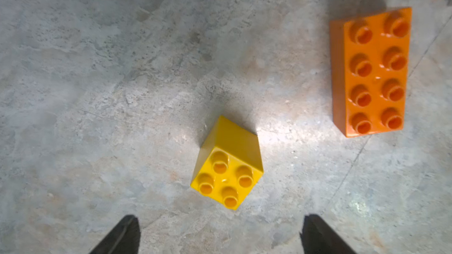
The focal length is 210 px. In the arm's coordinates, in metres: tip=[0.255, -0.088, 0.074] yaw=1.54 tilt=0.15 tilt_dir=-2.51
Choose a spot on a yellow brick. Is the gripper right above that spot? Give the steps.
Yellow brick: at (227, 174)
Spot straight below the gripper: (225, 178)
Gap right in the picture ≈ 0.002 m
Gap up in the picture ≈ 0.002 m
Picture right, in the arm's axes = (cos(yaw), sin(yaw)) = (cos(1.54), sin(1.54)) = (0.031, 1.000)
Picture up, in the arm's axes = (-sin(yaw), cos(yaw)) = (-1.000, 0.031)
Move = gap right * picture right + gap up * picture up = 0.002 * (0.031, 1.000) + 0.002 * (-1.000, 0.031) = (-0.002, 0.002) m
Goal = tip + move = (0.255, -0.088) + (-0.002, 0.002) = (0.253, -0.086) m
Distance to move = sqrt((-0.002)^2 + 0.002^2) = 0.003 m
Lined up (within 0.02 m)? 0.003 < 0.02, so yes
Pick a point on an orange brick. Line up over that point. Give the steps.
Orange brick: at (369, 41)
Spot straight below the gripper: (225, 178)
Gap right in the picture ≈ 0.071 m
Gap up in the picture ≈ 0.069 m
Picture right, in the arm's axes = (cos(yaw), sin(yaw)) = (cos(1.54), sin(1.54)) = (0.031, 1.000)
Picture up, in the arm's axes = (-sin(yaw), cos(yaw)) = (-1.000, 0.031)
Move = gap right * picture right + gap up * picture up = 0.071 * (0.031, 1.000) + 0.069 * (-1.000, 0.031) = (-0.067, 0.073) m
Goal = tip + move = (0.255, -0.088) + (-0.067, 0.073) = (0.188, -0.015) m
Distance to move = sqrt((-0.067)^2 + 0.073^2) = 0.099 m
Lined up already (within 0.02 m)? 0.099 >= 0.02, so no
